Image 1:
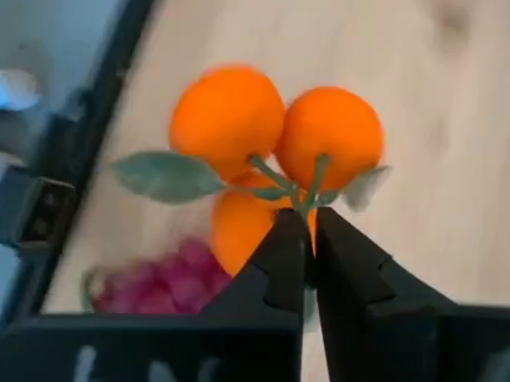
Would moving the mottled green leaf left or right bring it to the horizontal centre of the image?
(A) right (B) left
(A) right
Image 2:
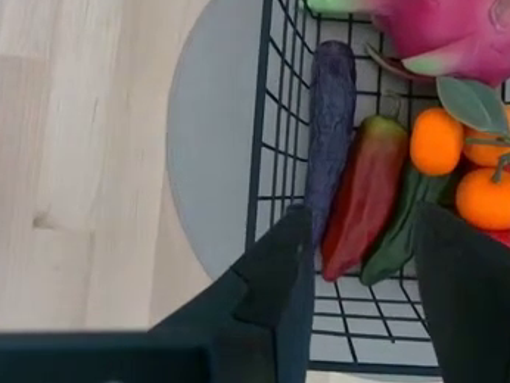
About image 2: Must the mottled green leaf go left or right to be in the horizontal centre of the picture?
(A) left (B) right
(A) left
